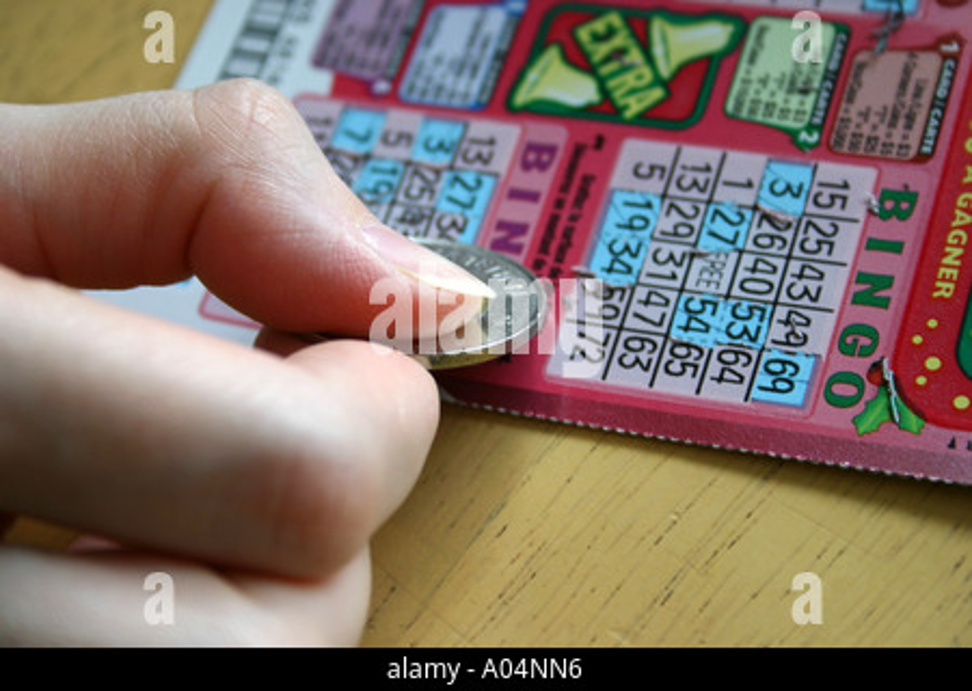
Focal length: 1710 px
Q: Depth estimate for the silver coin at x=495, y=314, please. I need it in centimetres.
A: 19.9
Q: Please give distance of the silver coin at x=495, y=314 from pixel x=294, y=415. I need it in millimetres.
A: 45
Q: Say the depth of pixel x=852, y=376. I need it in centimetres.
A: 19.2
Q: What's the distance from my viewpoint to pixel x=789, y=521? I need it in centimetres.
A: 18.7
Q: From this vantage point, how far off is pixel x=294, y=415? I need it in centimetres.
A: 16.0
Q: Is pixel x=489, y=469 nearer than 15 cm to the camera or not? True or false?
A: False
